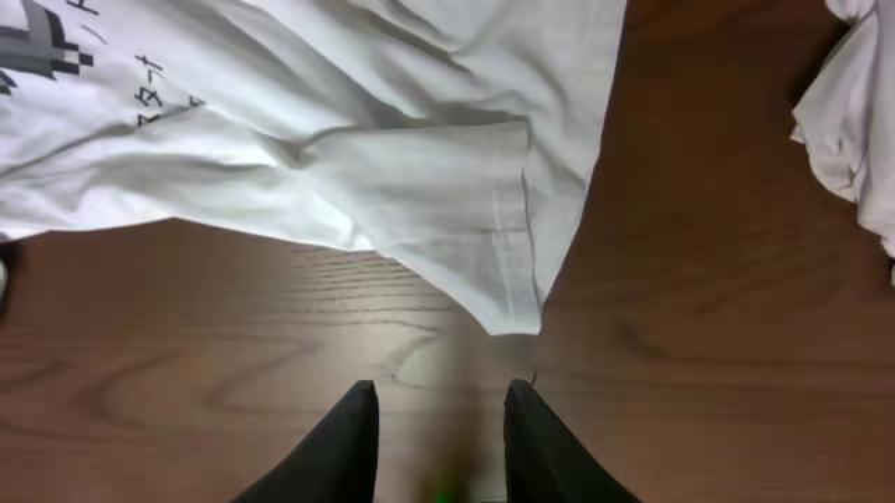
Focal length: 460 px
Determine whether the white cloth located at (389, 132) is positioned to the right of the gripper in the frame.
No.
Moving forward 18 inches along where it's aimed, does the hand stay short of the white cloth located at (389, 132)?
No.
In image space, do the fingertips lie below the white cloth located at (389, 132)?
Yes.
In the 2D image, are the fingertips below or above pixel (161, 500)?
Above.
